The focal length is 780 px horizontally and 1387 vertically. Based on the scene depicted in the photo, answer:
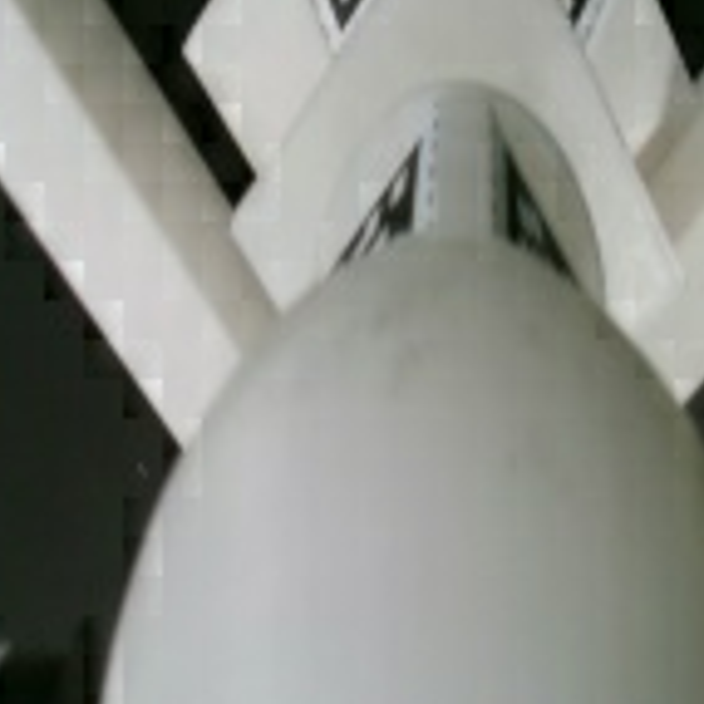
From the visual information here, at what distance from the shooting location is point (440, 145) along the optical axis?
82 millimetres

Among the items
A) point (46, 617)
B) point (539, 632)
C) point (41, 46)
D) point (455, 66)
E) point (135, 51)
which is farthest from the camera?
point (46, 617)

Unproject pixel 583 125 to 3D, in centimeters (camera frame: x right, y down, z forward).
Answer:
(3.8, -2.1, 12.3)

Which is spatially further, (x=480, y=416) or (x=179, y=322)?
(x=179, y=322)

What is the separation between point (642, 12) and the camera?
16.7 centimetres

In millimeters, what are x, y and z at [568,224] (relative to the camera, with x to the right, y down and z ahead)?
(30, -10, 106)

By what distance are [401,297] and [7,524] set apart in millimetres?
207

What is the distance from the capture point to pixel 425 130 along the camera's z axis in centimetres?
8.9

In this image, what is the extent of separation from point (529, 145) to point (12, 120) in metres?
0.114

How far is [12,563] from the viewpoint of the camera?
0.237 metres

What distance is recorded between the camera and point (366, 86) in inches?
4.88

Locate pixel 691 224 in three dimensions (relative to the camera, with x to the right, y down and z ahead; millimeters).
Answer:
(72, -15, 161)

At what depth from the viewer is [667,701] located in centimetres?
4.9

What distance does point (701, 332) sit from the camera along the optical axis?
167 mm

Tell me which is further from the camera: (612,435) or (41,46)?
(41,46)

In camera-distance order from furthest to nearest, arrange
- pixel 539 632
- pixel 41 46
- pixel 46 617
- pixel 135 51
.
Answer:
pixel 46 617
pixel 135 51
pixel 41 46
pixel 539 632

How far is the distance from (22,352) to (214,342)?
0.069 m

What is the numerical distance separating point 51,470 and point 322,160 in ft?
0.433

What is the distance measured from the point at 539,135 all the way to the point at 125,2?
0.389 feet

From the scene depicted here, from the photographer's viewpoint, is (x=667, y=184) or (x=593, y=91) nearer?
(x=593, y=91)

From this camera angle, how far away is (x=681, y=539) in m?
0.053

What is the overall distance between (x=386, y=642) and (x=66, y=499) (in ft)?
0.653

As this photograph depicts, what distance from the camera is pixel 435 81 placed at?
0.122 m
